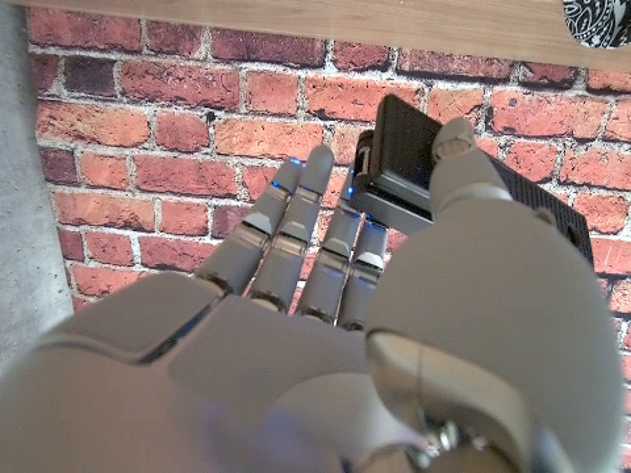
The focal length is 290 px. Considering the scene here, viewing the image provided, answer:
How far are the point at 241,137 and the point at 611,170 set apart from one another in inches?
24.40

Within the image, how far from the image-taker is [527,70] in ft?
1.432

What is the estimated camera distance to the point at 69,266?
627mm

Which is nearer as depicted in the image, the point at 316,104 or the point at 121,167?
the point at 316,104

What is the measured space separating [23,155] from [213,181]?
0.312 metres

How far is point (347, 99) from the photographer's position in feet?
1.580

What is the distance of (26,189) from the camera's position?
552mm

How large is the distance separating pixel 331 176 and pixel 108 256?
1.523ft

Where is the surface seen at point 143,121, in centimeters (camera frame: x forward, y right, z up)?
(53.2, -28.9, 18.1)

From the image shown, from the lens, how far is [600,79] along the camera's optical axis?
0.424 metres

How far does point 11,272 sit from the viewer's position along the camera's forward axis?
550 mm

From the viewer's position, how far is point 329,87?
48.3 cm

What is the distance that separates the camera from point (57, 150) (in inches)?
22.07

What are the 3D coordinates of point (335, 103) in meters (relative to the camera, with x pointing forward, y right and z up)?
(0.485, 0.036, 0.202)

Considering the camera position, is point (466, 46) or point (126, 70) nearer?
point (466, 46)

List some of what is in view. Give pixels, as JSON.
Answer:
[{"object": "stapler", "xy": [402, 149]}]

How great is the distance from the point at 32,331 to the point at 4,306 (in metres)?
0.073

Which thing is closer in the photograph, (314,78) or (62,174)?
(314,78)
